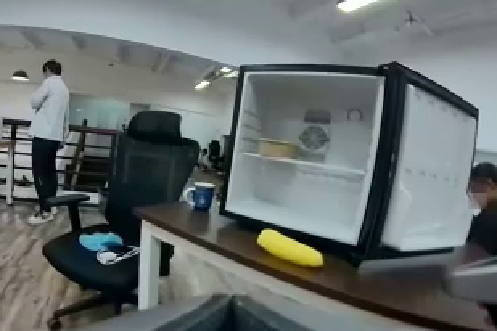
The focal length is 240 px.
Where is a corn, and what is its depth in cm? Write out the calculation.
Position in the image: (288, 246)
Opposite edges: (260, 236), (321, 265)
Span in pixels = √((321 − 260)² + (265 − 236)²) = 68 px
Real span ≈ 15.4 cm
Depth = focal length × real span ÷ span in pixels = 240 × 15.4 ÷ 68 = 54.4 cm
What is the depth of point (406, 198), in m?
0.461
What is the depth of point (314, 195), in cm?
80.2
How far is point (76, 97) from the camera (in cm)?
406.5
